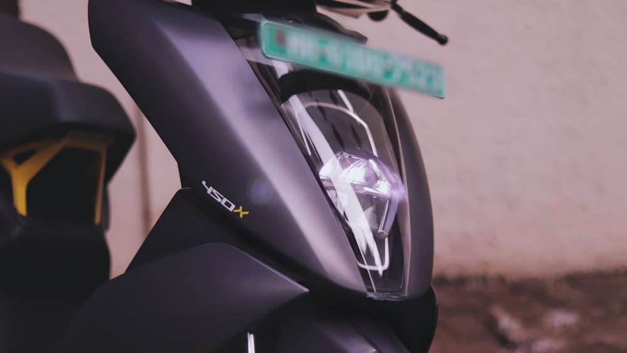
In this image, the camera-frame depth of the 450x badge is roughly 1.24 metres.
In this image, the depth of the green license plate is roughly 1.14 metres.
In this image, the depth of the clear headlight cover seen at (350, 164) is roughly 1.26 metres.
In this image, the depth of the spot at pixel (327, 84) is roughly 1.31 metres.
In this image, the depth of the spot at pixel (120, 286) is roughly 1.26 metres.
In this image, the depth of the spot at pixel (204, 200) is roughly 1.27 metres.
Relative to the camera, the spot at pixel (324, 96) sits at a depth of 1.30 metres.
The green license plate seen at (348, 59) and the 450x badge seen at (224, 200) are 0.26 metres apart.
